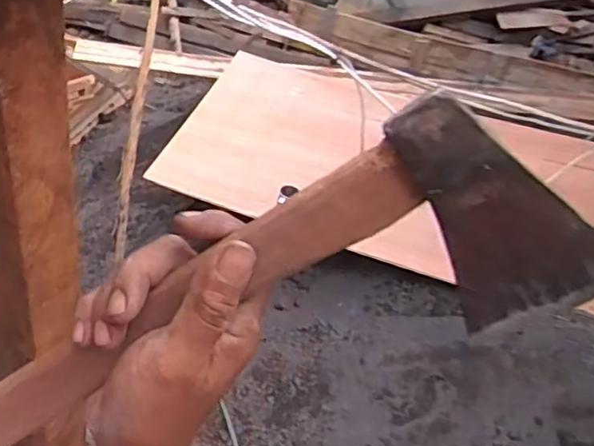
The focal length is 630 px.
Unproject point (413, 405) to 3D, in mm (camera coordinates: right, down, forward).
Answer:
(369, 629, 2362)

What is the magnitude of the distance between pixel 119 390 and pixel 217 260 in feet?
0.243

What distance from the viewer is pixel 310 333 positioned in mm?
2632

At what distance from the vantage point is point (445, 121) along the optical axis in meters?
0.259

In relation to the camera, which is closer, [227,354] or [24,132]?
[227,354]

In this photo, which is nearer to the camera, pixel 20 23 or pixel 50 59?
pixel 20 23

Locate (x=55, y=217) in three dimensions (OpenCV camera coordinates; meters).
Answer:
(-0.161, -0.003, 0.395)

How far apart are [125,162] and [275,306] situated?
0.872m

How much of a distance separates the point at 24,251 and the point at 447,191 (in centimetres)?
26.2

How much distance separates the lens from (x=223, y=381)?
28.6cm

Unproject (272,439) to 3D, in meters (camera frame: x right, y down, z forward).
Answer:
(-0.109, 0.808, 2.417)

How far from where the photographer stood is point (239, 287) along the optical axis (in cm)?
27.7

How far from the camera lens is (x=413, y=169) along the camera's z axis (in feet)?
0.868

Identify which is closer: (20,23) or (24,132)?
(20,23)

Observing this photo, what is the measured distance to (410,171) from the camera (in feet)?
0.869

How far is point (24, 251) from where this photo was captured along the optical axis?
1.259 feet

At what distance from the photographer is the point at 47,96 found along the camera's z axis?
0.336 m

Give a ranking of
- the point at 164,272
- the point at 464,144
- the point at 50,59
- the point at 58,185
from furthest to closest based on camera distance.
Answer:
the point at 58,185 > the point at 50,59 > the point at 164,272 > the point at 464,144

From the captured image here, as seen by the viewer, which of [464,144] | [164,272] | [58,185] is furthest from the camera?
[58,185]

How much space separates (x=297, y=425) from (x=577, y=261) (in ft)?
7.506

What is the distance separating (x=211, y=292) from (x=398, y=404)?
2.222 m

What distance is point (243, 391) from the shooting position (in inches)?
99.43

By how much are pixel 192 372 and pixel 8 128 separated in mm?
170
